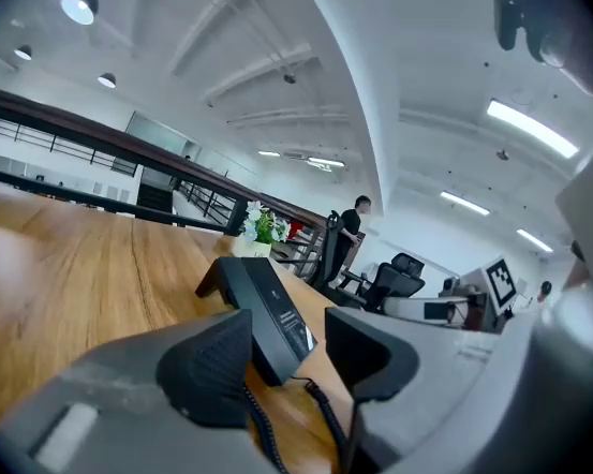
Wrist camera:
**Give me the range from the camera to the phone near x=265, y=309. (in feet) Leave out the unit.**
0.7

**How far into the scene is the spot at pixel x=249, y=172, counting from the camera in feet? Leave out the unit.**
18.3

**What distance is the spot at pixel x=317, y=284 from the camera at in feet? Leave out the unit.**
4.3

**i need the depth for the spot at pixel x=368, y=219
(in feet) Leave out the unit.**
14.9

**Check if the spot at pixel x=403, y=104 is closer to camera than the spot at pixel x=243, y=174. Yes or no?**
yes

